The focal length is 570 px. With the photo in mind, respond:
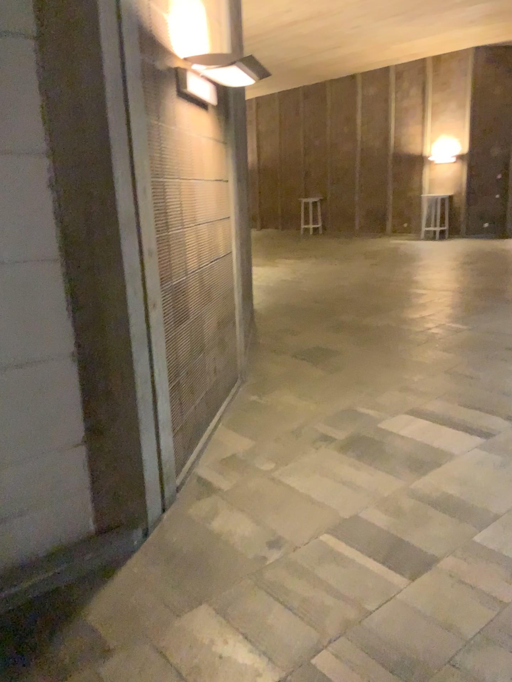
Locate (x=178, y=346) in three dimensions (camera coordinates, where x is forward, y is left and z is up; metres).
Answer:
(3.00, 0.40, -0.07)

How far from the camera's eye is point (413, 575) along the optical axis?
222cm

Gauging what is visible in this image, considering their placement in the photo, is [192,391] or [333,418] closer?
[192,391]

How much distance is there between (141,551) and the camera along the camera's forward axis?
7.98 ft

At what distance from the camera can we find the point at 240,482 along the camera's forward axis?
3.00m

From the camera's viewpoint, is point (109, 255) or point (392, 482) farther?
point (392, 482)

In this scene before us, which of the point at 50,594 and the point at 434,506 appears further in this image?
the point at 434,506

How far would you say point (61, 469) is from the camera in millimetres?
2420

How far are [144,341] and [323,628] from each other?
4.35ft

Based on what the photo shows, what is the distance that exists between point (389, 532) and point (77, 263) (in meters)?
1.76

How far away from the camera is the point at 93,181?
7.18 feet

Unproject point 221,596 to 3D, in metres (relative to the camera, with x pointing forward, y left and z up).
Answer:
(2.14, 0.13, -0.99)

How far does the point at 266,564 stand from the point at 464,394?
94.8 inches

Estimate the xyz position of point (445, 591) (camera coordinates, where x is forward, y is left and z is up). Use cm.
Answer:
(213, -72, -97)

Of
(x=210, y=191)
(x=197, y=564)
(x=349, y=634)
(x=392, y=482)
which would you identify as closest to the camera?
(x=349, y=634)

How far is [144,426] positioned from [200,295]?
3.68 ft

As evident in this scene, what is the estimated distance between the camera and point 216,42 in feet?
12.2

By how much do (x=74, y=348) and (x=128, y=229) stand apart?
0.55 m

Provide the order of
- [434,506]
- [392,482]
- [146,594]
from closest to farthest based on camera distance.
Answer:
1. [146,594]
2. [434,506]
3. [392,482]

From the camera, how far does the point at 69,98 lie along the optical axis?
6.95ft

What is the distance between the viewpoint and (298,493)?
2873 millimetres

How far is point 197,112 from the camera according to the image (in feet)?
10.7

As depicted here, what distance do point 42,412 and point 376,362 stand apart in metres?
3.22
